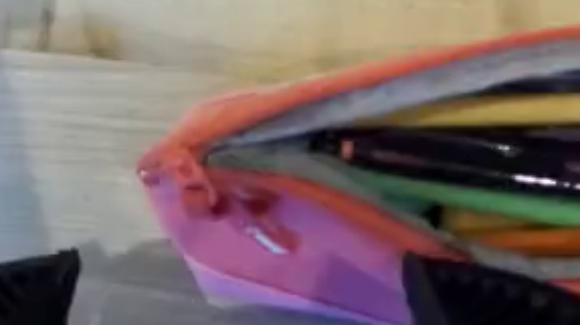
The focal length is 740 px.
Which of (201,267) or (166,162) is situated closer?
(166,162)

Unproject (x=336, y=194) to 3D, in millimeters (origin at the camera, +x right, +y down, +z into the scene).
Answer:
(13, 9, 214)

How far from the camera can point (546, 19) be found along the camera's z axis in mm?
293

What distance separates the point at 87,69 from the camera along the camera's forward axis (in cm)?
30.7

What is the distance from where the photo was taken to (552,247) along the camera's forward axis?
0.24m

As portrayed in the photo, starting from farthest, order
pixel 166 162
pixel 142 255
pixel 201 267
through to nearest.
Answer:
pixel 142 255
pixel 201 267
pixel 166 162

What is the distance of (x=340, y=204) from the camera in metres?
0.21

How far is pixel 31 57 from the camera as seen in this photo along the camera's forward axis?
12.19 inches

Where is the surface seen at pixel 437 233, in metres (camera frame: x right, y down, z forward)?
(0.044, 0.022, 0.226)

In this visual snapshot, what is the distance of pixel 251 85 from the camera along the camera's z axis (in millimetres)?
301

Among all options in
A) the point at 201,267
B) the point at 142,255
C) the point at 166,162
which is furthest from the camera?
the point at 142,255

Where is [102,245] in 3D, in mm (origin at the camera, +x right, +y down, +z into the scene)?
(-78, 34, 300)

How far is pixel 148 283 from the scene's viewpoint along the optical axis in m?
0.30

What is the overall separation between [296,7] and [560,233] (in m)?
0.13

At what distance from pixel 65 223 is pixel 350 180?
0.14 metres

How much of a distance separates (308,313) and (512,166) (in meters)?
0.10

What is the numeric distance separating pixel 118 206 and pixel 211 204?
0.10 m

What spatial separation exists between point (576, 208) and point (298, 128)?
99 millimetres

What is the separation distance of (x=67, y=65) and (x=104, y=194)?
57 millimetres

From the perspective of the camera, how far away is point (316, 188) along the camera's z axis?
0.695 ft

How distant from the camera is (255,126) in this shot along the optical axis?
0.21 metres

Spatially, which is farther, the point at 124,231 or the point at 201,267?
the point at 124,231

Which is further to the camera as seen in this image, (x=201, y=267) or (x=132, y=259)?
(x=132, y=259)
